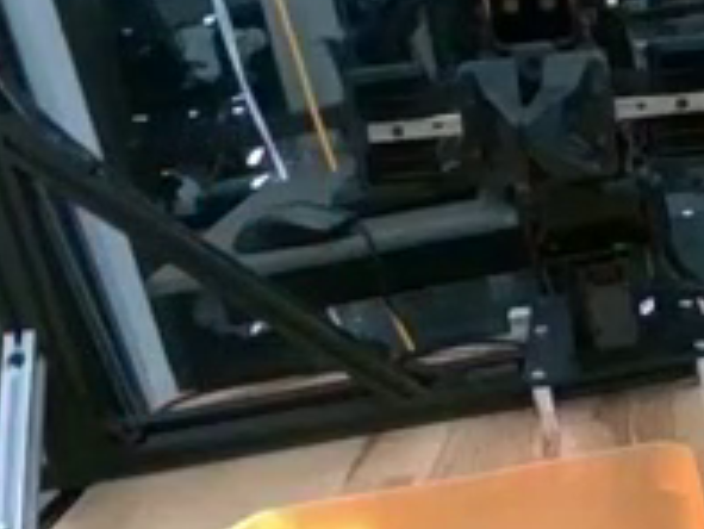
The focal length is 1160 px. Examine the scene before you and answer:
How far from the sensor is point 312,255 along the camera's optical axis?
43.88 inches

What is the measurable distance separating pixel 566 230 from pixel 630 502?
30.8 cm

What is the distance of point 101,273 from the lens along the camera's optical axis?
81.0 cm

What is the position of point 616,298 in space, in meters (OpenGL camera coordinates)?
(0.169, -0.020, -0.735)

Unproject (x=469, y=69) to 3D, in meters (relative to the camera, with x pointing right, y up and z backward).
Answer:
(0.060, 0.094, -0.586)

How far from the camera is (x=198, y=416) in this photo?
0.829m

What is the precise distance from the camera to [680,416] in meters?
0.662

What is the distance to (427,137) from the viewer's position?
59.7 cm

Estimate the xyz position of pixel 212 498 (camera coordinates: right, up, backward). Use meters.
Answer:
(-0.081, -0.141, -0.721)

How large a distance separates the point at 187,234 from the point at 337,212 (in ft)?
1.262

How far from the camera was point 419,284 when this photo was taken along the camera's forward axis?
1.112 m

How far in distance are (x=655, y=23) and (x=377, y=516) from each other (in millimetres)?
308

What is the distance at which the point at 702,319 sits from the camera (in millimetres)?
754

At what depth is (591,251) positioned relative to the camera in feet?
2.436

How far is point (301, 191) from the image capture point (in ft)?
3.892
